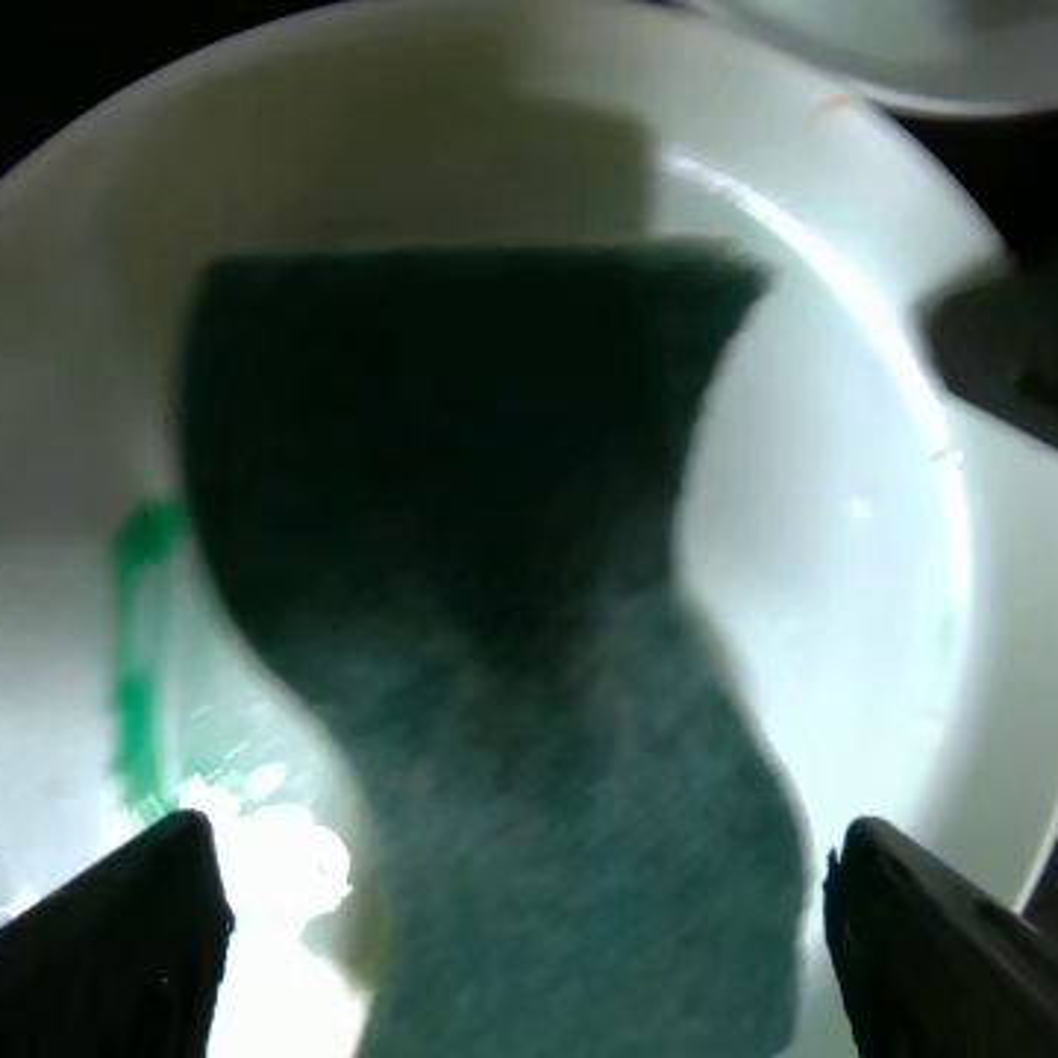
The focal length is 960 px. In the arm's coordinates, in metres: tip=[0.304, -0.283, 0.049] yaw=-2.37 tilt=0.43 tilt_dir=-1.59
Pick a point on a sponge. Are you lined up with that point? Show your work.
Sponge: pixel (495, 589)
Going straight down, the gripper lands at: (461, 780)
Gap right in the image ≈ 0.004 m
Gap up in the image ≈ 0.024 m
Image right, in the arm's axes = (cos(yaw), sin(yaw)) = (cos(-2.37), sin(-2.37)) = (-0.717, -0.697)
Image up, in the arm's axes = (-sin(yaw), cos(yaw)) = (0.697, -0.717)
Move = gap right · image right + gap up · image up = 0.004 · (-0.717, -0.697) + 0.024 · (0.697, -0.717) = (0.014, -0.020) m
New position = tip + move = (0.304, -0.283) + (0.014, -0.020) = (0.318, -0.303) m
Distance to move = √(0.014² + (-0.020)²) = 0.024 m
Lined up (within 0.02 m)? 0.024 ≥ 0.02, so no
